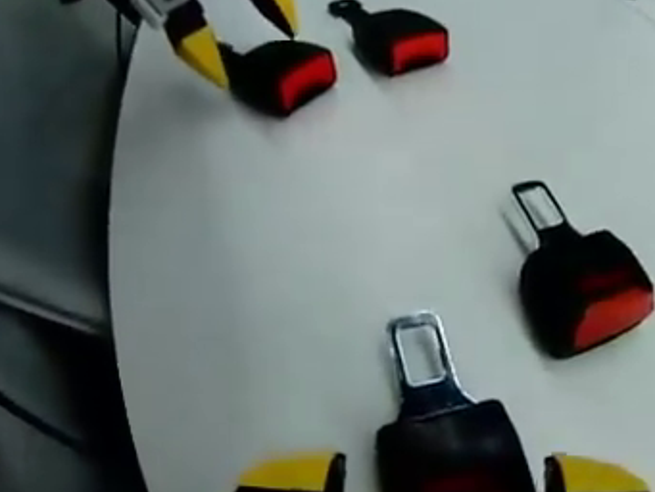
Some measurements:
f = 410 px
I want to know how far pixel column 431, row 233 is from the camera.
The distance from the camera to pixel column 431, row 233 is 191 millimeters.
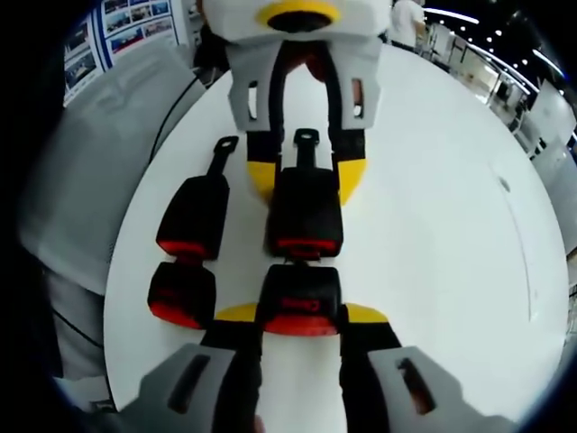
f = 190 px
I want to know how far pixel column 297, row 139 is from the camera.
The distance from the camera to pixel column 297, row 139 is 205 millimeters.
